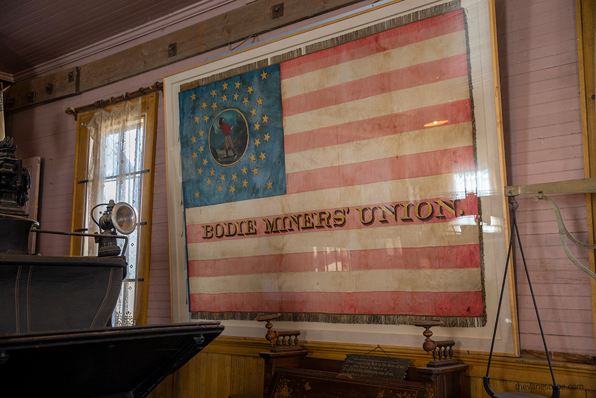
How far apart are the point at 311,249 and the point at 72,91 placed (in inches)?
136

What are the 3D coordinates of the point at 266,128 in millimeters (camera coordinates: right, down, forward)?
(-227, -511, 3682)

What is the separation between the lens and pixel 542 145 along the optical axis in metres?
2.70

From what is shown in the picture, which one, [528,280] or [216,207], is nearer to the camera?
[528,280]

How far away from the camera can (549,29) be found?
8.95 feet

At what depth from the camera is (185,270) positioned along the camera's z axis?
4082 mm

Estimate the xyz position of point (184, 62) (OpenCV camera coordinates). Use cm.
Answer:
(-100, -121, 447)

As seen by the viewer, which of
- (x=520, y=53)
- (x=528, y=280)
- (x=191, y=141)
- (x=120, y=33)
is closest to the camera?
(x=528, y=280)

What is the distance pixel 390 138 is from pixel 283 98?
93 centimetres

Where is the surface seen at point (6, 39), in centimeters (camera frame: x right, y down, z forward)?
(-301, -165, 522)

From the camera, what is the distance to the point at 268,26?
390 cm

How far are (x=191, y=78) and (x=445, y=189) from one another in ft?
7.75

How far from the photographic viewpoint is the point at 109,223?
2771 millimetres

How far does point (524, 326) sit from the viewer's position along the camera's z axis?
8.75ft

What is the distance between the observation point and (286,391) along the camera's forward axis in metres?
3.01

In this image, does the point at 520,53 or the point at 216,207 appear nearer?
the point at 520,53

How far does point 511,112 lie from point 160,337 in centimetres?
219

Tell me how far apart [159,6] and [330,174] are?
2451 millimetres

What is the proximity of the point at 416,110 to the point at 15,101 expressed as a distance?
195 inches

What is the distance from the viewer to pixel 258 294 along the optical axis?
3629 millimetres

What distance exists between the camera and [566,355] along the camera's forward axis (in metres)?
2.53

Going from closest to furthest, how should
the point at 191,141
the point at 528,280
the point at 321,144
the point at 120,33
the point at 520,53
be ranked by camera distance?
the point at 528,280
the point at 520,53
the point at 321,144
the point at 191,141
the point at 120,33
